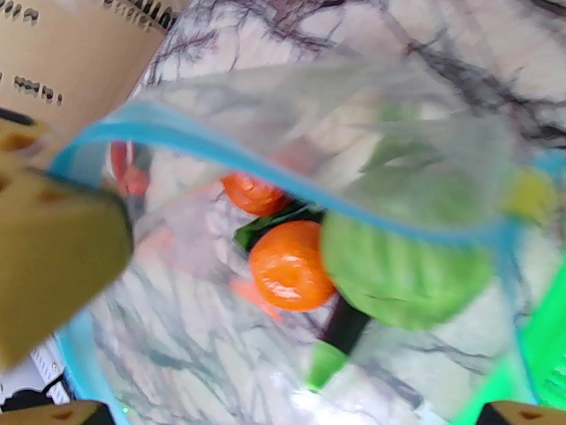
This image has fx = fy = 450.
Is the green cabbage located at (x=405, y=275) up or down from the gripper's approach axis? Down.
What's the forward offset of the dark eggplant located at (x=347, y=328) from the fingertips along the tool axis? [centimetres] Around 12.4 cm.
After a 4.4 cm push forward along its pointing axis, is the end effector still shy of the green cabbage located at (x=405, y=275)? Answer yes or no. Yes.
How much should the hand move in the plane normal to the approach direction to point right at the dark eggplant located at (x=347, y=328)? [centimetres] Right: 2.6 cm; down: 10.5 cm.
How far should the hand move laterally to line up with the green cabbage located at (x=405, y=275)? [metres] Right: 0.046 m.
